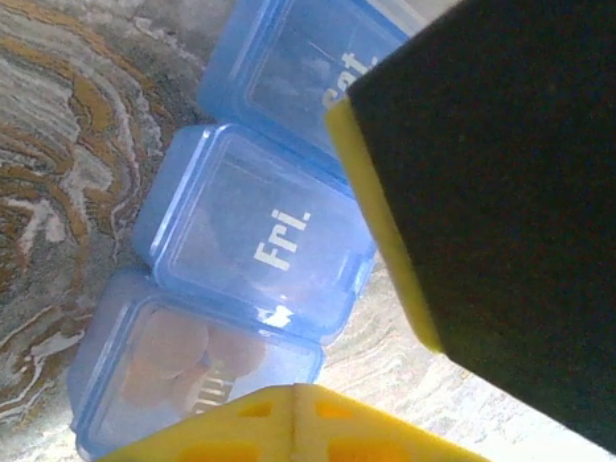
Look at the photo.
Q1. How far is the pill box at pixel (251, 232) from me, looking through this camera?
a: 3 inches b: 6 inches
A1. a

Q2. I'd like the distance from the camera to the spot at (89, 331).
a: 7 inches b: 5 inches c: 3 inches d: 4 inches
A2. d

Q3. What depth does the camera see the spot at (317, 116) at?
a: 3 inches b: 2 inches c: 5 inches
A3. a

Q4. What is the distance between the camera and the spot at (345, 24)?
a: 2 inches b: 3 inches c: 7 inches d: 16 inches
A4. b

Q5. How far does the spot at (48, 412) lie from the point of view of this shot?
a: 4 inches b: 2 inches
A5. a

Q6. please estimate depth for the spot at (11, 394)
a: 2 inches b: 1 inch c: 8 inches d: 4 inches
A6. d

